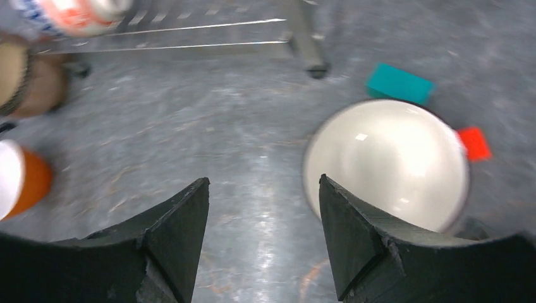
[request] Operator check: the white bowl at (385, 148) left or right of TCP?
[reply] right
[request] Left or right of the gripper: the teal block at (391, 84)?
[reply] right
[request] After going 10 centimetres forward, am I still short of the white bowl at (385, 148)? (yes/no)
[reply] no
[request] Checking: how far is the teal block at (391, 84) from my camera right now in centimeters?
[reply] approximately 24.0 centimetres
